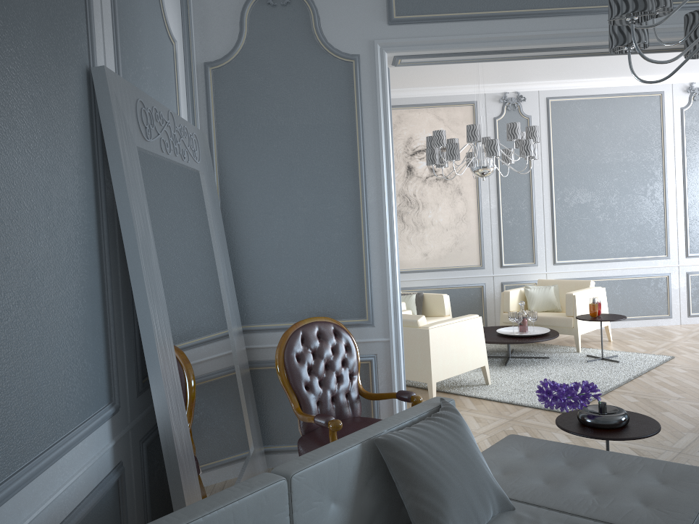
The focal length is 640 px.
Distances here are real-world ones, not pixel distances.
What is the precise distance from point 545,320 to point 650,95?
291 centimetres

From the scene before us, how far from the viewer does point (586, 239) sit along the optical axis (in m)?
7.08

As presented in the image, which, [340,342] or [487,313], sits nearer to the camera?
[340,342]

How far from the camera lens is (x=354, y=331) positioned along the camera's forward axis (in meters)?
3.45

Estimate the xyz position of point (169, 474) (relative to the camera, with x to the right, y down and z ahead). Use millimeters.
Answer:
(-543, 643, 1956)

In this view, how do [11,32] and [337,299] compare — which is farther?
[337,299]

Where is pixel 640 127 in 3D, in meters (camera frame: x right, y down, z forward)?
(3.20, -1.48, 7.01)

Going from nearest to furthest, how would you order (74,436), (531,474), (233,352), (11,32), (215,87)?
(11,32) < (74,436) < (531,474) < (233,352) < (215,87)

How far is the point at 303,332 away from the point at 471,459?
54.8 inches

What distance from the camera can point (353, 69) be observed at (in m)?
3.37

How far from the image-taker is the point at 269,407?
347 cm

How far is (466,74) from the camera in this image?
253 inches

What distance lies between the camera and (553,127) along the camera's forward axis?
7.01m

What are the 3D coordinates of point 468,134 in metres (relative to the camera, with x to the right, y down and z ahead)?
(0.97, -1.04, 5.22)

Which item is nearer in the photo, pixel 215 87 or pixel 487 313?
pixel 215 87

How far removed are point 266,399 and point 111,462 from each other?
1.56 meters

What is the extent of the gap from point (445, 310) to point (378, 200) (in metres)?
3.22

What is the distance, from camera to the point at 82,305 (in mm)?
1783

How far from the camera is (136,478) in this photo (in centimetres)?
215

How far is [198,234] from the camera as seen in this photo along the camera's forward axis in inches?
110

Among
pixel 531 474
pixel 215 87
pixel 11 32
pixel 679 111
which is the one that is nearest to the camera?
pixel 11 32

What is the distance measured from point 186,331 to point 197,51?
5.62 feet

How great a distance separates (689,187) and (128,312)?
672cm
